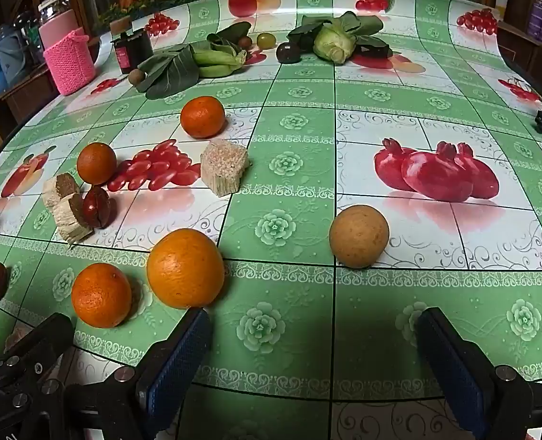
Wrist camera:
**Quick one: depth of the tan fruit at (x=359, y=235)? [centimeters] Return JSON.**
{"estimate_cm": 11.6}

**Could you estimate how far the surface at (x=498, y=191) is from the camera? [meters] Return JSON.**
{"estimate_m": 0.148}

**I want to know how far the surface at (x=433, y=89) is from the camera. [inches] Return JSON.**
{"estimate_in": 9.5}

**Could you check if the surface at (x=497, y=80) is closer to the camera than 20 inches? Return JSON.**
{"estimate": true}

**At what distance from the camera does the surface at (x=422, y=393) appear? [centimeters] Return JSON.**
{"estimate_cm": 8.7}

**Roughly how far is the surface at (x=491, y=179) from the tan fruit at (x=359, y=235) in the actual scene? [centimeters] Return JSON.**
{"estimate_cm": 12.2}

